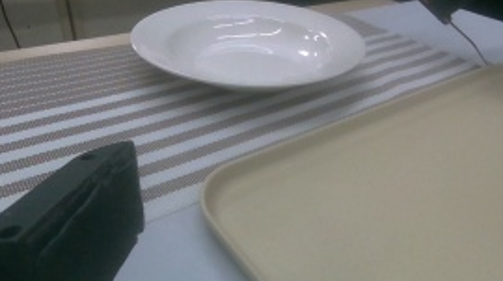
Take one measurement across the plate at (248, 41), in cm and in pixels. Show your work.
Real span ~ 20.6 cm
Edges: (133, 45), (364, 45)
Apparent span = 364 - 133 = 231 px
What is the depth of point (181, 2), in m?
1.594
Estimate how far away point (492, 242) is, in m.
0.225
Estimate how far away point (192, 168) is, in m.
0.261
